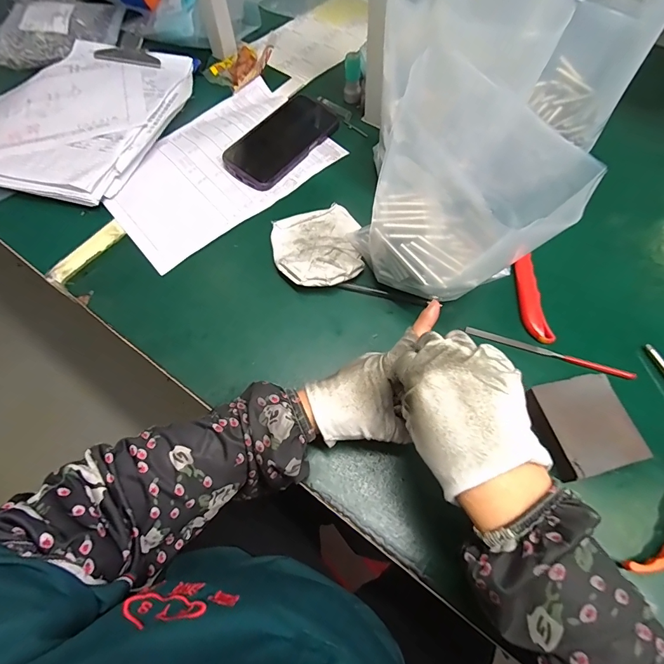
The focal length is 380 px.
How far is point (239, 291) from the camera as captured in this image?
0.435m

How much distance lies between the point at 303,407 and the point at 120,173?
0.415 metres

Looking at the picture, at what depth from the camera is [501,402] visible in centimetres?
23.8

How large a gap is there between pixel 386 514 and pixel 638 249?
421mm

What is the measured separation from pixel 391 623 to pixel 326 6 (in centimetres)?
99.6

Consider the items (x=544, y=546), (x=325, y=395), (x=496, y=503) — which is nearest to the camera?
(x=544, y=546)

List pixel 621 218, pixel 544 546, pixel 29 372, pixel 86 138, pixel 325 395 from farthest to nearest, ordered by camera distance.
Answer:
1. pixel 29 372
2. pixel 86 138
3. pixel 621 218
4. pixel 325 395
5. pixel 544 546

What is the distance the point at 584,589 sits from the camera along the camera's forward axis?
0.628ft

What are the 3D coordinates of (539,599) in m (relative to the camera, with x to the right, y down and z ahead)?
(0.106, 0.137, 0.196)

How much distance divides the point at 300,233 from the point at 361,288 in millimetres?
106

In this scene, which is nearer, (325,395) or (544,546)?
(544,546)

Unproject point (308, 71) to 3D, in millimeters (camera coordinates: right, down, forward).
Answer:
(-38, -419, 615)

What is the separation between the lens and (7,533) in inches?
8.83

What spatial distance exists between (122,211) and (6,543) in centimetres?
38.9

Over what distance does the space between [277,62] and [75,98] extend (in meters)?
0.311

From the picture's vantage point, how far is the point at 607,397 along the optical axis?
33.9 centimetres

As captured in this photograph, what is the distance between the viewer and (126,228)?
1.557 feet

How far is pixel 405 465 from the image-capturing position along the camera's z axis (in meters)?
0.345

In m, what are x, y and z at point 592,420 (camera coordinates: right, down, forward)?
(0.226, 0.077, 0.332)

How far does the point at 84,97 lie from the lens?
0.577 m

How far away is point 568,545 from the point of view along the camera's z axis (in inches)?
7.55

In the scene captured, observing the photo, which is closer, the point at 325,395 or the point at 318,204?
the point at 325,395

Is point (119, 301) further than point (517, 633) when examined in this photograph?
Yes
